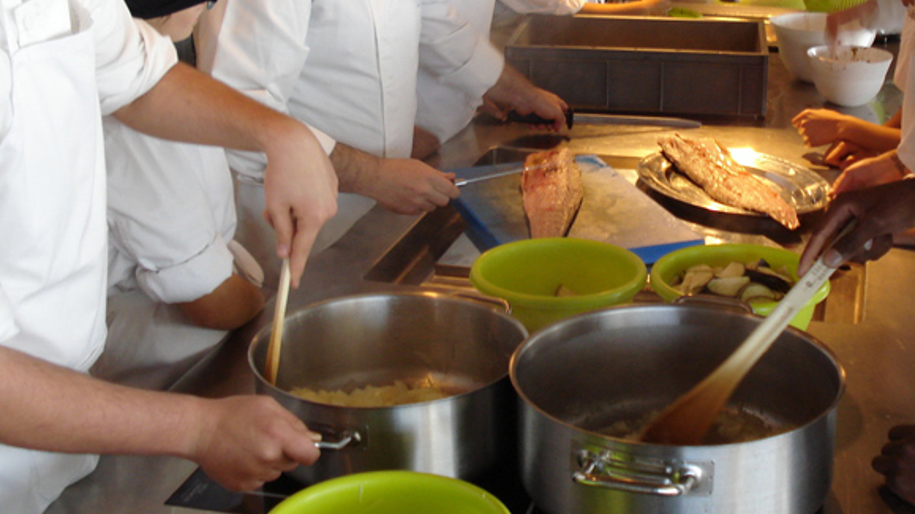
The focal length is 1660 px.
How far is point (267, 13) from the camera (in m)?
2.915
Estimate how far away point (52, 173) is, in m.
1.995
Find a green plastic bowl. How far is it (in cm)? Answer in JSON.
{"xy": [557, 272], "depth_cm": 234.6}
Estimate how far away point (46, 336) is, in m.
2.008
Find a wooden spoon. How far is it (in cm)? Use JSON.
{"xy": [734, 367], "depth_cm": 191.6}
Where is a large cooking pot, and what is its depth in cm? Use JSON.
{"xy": [672, 476], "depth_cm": 175.9}
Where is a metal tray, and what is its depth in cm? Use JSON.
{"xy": [754, 163], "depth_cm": 296.3}
